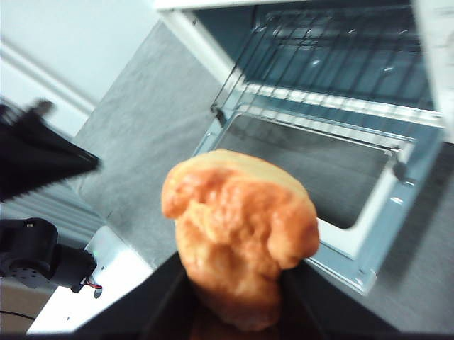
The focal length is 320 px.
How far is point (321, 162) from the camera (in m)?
0.391
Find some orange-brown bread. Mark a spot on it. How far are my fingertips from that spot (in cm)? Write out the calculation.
Where the fingertips would meet: at (235, 245), depth ≈ 12.3 cm
Orange-brown bread: at (237, 241), depth ≈ 8.4 cm
Ahead = object depth − fingertip depth = 8.4 − 12.3 = -3.9 cm
Right of the fingertips ≈ 0.0 cm
Down from the fingertips ≈ -1.0 cm
Total distance = √(ahead² + right² + down²) = √((-3.9)² + 0.0² + (-1.0)²) = 4.0 cm
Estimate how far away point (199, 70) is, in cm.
63.9
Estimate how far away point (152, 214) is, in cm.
51.9
